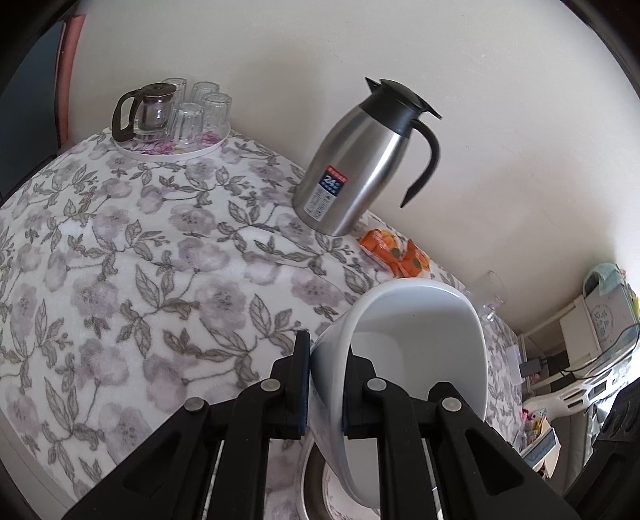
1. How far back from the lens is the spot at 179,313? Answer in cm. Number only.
24.9
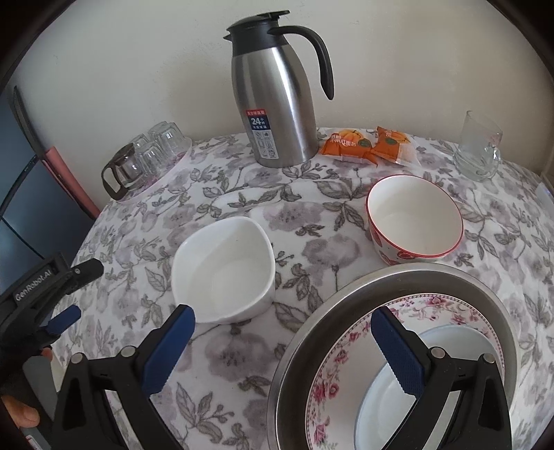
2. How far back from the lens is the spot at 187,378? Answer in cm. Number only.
19.6
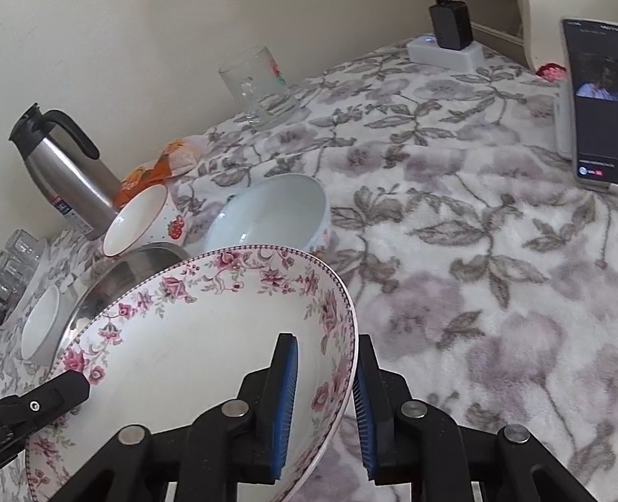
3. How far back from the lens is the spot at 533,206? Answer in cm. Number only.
23.2
